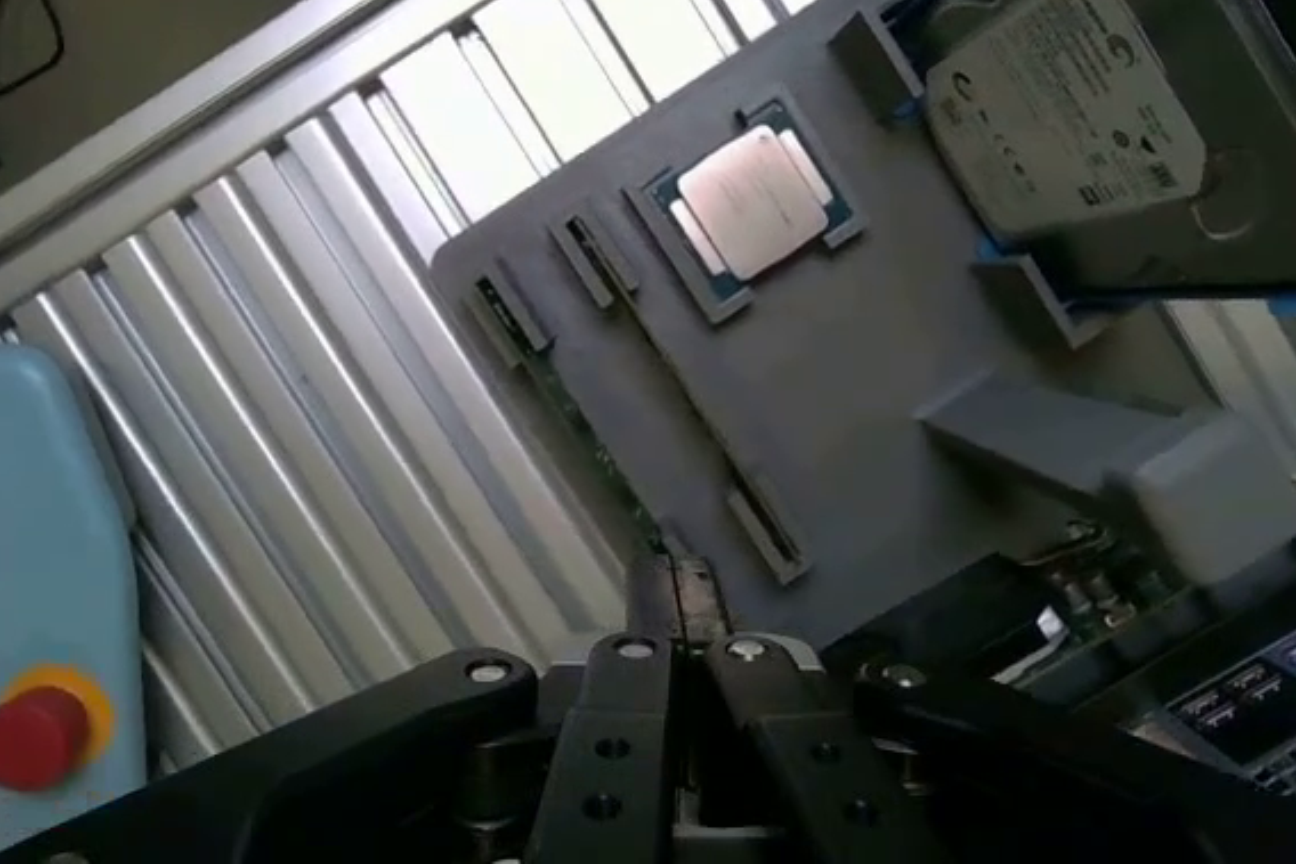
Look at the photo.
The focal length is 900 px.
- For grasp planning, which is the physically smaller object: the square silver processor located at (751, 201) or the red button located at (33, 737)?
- The red button.
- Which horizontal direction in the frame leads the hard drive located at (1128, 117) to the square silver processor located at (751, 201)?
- Left.
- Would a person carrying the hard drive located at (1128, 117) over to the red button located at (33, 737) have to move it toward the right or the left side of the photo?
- Left.
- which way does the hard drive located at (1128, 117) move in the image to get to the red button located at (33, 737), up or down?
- Down.
